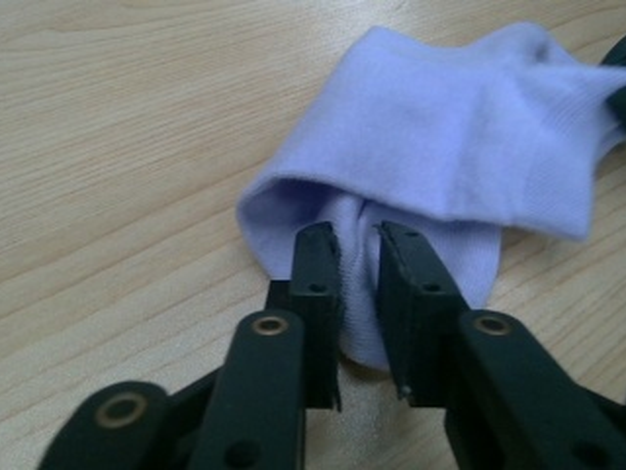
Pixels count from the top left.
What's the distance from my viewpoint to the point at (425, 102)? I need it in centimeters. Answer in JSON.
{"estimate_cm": 10.8}
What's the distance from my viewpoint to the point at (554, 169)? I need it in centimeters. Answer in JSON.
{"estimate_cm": 10.6}
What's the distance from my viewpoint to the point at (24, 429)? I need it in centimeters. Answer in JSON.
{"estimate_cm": 10.1}
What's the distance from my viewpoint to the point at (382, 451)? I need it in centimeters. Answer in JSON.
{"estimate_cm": 9.7}
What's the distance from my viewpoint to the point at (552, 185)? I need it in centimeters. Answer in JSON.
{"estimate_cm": 10.2}
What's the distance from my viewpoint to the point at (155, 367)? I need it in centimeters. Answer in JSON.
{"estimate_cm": 10.7}
